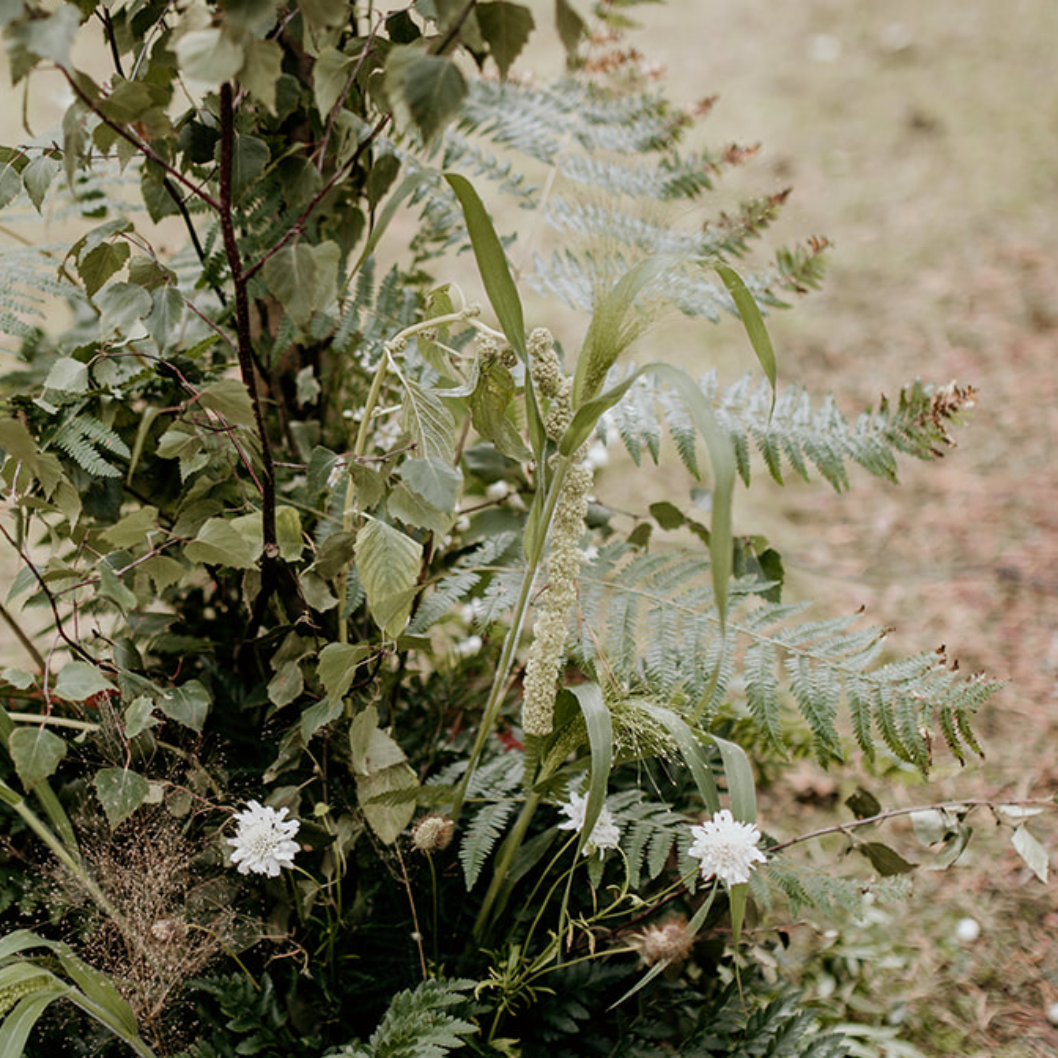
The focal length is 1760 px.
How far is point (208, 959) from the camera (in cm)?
108.6
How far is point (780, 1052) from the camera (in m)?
1.107
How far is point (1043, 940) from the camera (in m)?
1.413
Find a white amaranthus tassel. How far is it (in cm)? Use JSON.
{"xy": [559, 548], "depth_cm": 99.8}
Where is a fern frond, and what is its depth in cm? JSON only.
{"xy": [770, 662], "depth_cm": 110.2}
